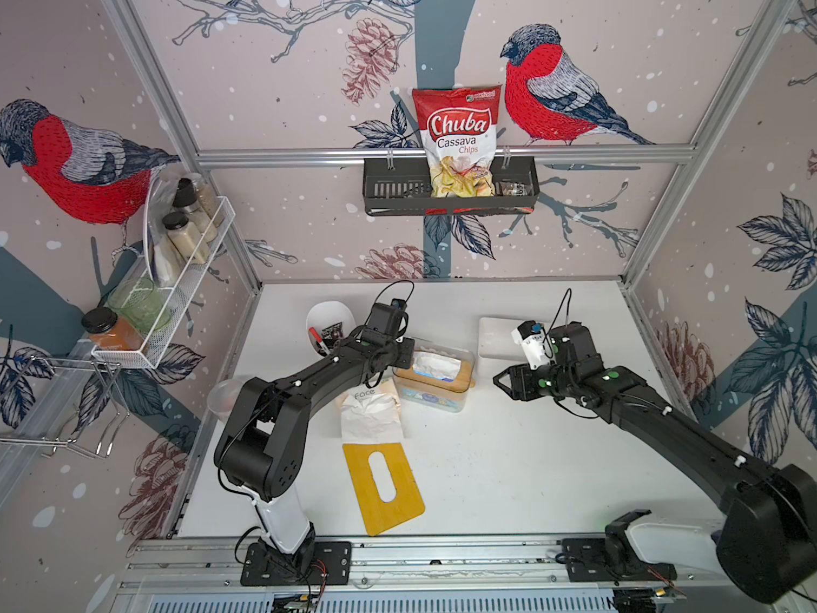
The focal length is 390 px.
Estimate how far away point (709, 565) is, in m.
0.50
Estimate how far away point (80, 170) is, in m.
0.67
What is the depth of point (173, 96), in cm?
84.2
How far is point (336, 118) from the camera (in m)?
0.92
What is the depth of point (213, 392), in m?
0.89
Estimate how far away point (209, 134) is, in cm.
92.4
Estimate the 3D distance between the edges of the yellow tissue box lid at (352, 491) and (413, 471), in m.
0.13
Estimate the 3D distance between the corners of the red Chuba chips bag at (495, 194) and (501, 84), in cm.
21.7
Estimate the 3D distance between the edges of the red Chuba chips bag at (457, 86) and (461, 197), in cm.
21.8
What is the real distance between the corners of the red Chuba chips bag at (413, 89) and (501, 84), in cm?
18.1
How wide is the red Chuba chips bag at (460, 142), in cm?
15.8
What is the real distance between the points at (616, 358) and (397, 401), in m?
0.60
